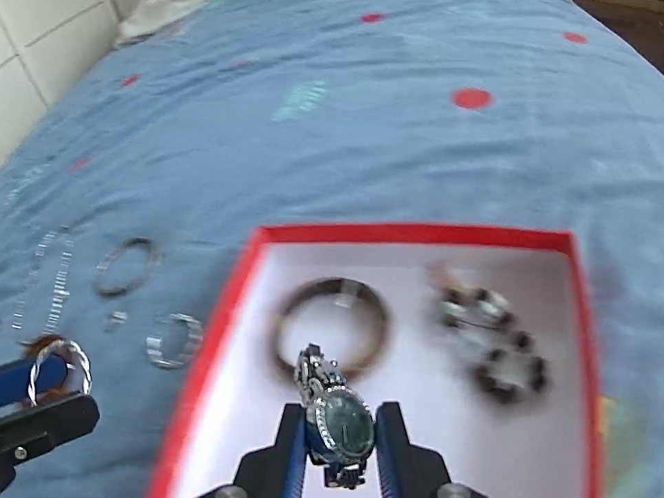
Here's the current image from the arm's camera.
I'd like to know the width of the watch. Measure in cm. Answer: 2 centimeters
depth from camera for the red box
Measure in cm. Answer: 19 centimeters
